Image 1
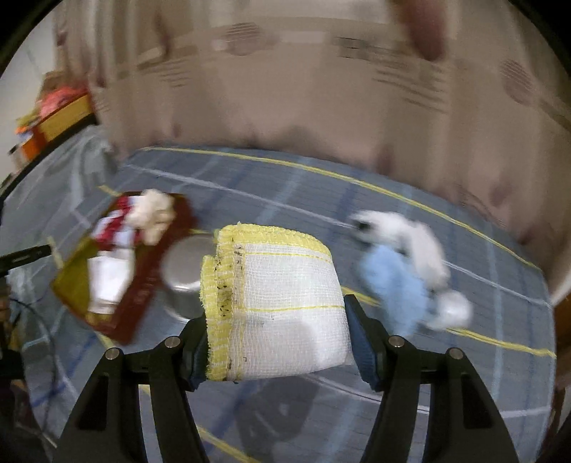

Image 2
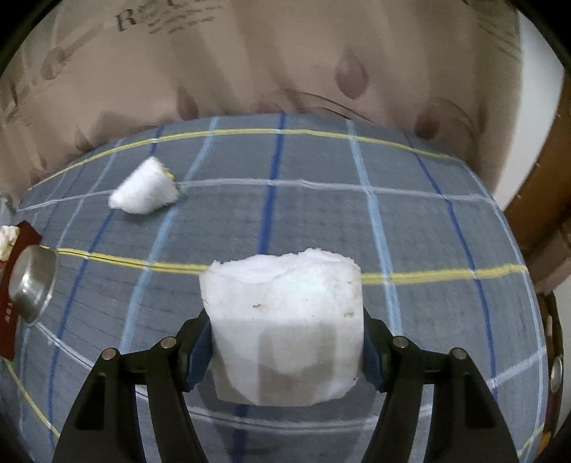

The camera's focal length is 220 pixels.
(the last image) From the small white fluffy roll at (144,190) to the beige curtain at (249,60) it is 233 millimetres.
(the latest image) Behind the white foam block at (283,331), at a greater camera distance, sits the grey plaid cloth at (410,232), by 96 millimetres.
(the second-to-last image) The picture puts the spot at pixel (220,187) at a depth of 399 millimetres.
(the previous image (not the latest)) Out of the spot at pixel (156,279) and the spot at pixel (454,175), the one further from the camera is the spot at pixel (454,175).
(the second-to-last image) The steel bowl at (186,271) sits 228 millimetres from the camera.
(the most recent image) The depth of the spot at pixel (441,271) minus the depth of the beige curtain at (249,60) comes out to -82 millimetres.
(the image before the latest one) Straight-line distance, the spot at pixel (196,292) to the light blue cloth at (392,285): 216 millimetres.
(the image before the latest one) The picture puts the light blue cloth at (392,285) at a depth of 225 millimetres.
